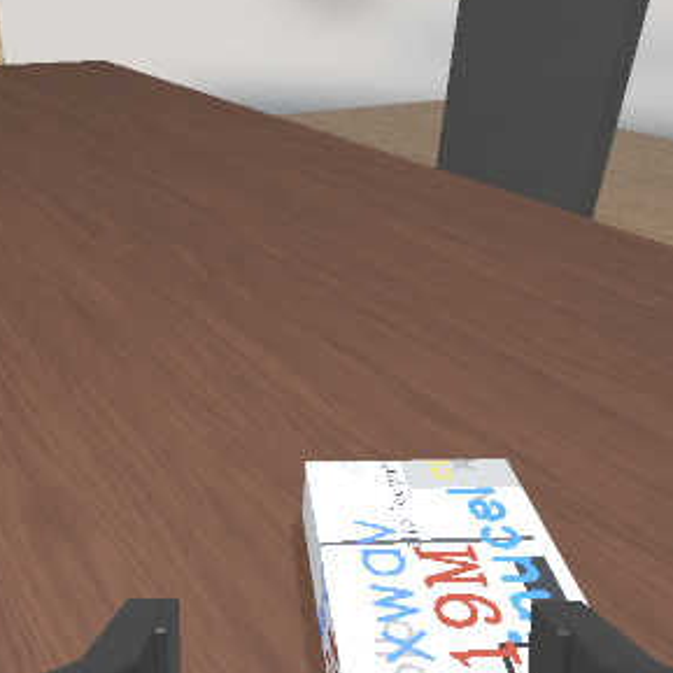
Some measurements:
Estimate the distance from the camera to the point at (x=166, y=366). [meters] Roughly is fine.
That's 0.32 m.
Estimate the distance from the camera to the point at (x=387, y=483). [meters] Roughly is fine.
That's 0.22 m.
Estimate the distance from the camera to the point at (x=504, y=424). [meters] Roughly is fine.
That's 0.30 m.
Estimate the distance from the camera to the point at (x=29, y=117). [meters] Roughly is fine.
That's 0.78 m.
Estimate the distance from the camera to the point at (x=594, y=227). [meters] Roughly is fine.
That's 0.54 m.
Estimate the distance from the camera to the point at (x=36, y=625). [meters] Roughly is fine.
That's 0.19 m.
